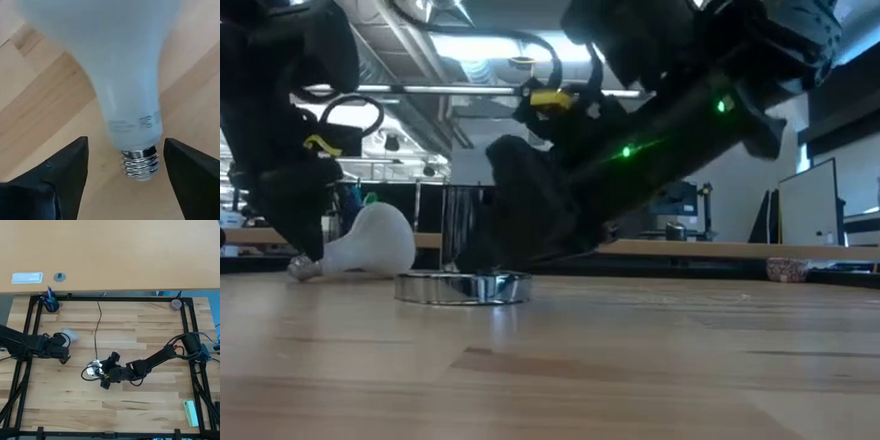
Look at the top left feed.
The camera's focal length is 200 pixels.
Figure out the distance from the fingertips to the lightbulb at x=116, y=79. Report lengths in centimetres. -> 3.7 cm.
